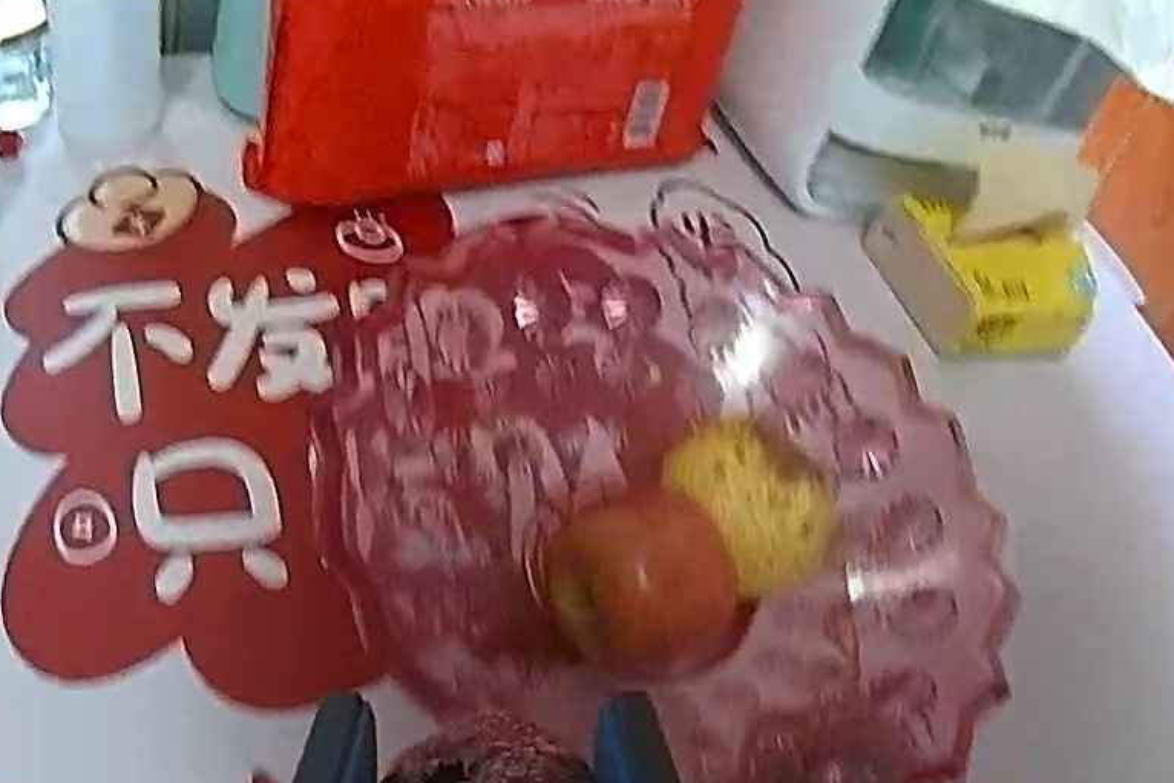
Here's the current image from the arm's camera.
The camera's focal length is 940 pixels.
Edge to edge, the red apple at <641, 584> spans 6.5 cm.
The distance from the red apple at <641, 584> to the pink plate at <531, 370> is 12.5 cm.
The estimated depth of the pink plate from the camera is 40.0 cm.
